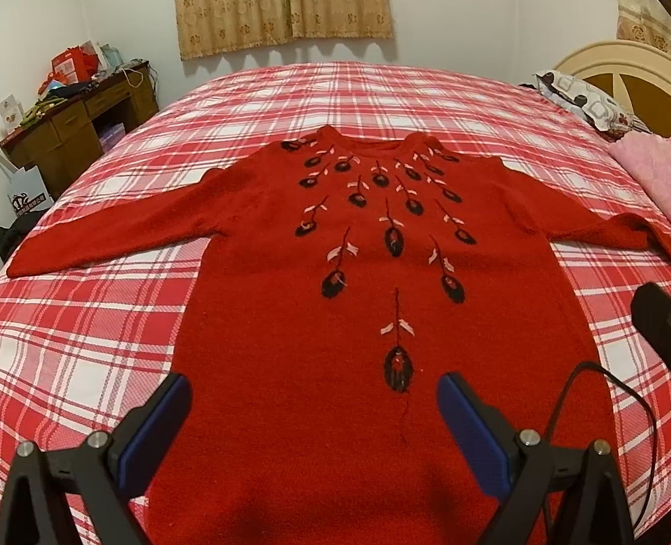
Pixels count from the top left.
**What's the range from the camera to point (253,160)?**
About 382 millimeters from the camera.

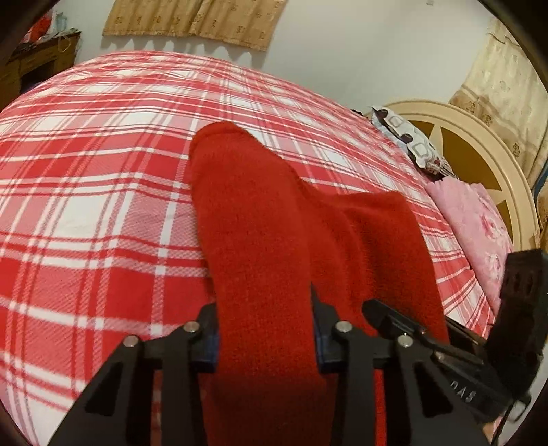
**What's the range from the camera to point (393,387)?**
About 52 millimeters from the camera.

